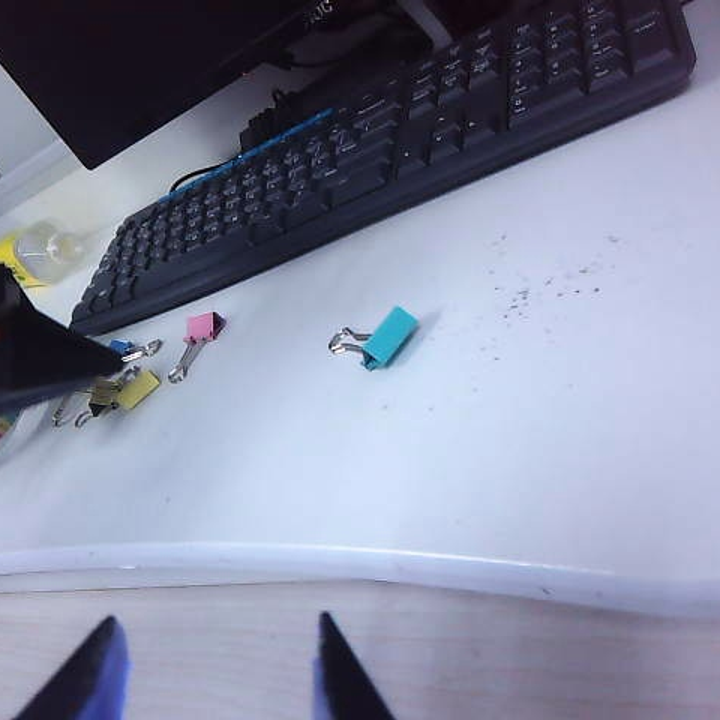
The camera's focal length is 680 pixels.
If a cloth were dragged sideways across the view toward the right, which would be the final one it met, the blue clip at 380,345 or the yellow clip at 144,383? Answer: the blue clip
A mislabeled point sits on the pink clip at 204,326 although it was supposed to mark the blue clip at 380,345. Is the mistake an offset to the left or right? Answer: left
